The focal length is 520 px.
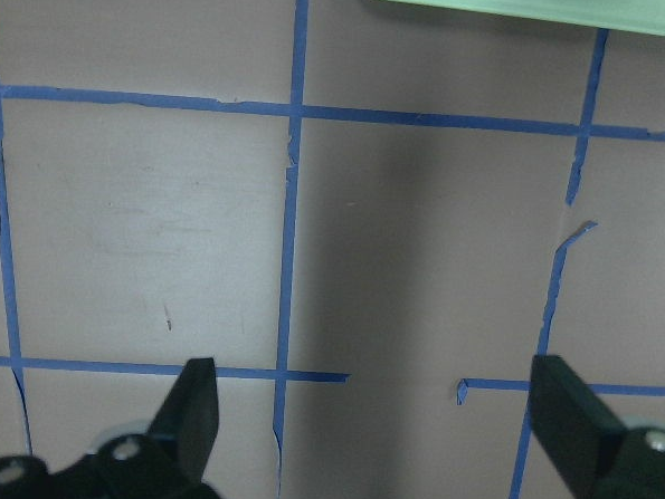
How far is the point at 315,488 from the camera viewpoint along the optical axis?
51.1 cm

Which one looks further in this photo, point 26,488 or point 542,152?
point 542,152

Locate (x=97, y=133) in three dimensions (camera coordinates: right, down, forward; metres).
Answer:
(-0.185, -0.092, 0.412)

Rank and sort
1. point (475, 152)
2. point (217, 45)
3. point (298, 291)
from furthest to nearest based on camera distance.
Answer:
point (298, 291) > point (475, 152) > point (217, 45)

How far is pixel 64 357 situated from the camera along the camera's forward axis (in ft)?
1.526

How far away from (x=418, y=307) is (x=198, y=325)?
0.194 metres

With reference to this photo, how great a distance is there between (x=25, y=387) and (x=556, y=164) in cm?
50.4

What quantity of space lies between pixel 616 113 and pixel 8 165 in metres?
0.492

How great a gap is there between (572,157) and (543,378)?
346 mm

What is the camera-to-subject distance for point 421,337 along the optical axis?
1.544ft

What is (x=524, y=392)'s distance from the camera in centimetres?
48.9

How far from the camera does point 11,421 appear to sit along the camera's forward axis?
481 millimetres

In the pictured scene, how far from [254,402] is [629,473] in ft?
1.395

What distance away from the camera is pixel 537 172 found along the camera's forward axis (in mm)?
432

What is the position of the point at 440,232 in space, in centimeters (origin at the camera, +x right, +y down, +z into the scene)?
(9.2, -1.4, 44.4)

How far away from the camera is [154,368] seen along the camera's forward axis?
1.545 feet

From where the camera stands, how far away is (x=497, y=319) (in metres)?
0.468

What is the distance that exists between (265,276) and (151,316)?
106mm

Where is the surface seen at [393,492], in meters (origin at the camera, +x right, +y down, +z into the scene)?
(0.060, 0.239, 0.515)

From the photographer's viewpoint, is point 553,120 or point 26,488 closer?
point 26,488

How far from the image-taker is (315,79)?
40.7 centimetres

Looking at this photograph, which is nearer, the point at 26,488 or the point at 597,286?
the point at 26,488

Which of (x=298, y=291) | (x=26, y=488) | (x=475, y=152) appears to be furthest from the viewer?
(x=298, y=291)
